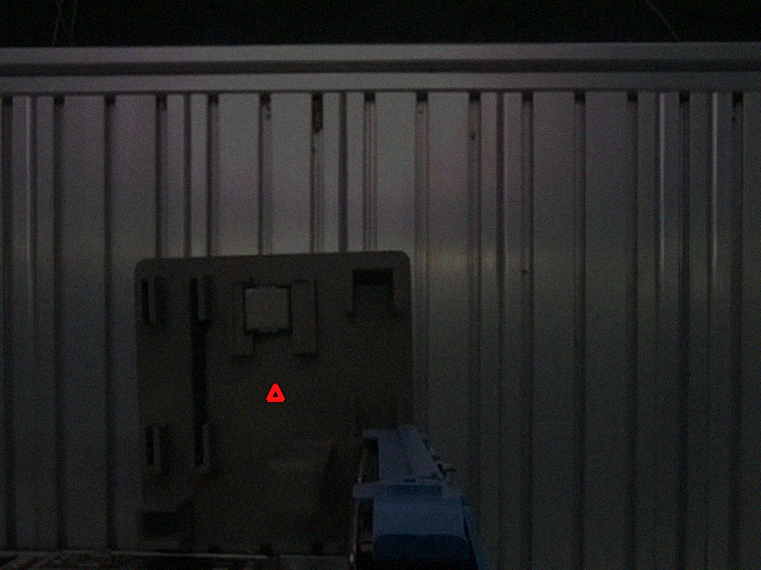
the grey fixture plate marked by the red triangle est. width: 20.7cm
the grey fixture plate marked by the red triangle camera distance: 48.5cm
